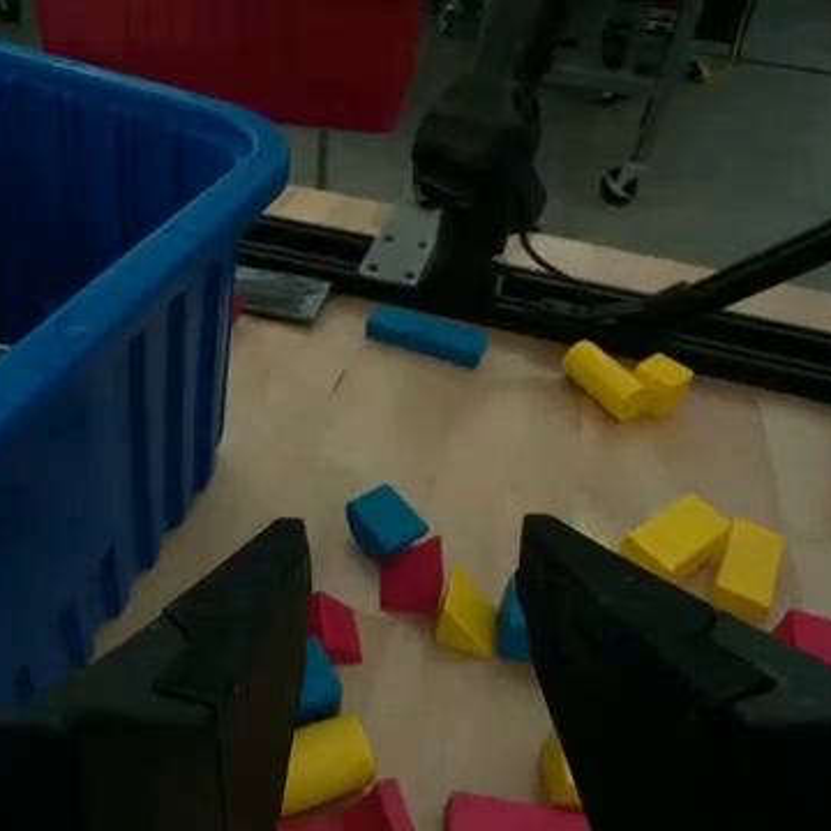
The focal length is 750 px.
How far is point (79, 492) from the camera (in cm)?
27.6
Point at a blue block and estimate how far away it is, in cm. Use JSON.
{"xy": [423, 333], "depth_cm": 56.7}
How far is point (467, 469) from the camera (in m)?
0.48
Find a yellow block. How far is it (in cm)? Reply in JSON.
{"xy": [592, 368], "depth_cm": 53.5}
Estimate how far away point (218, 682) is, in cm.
6.1
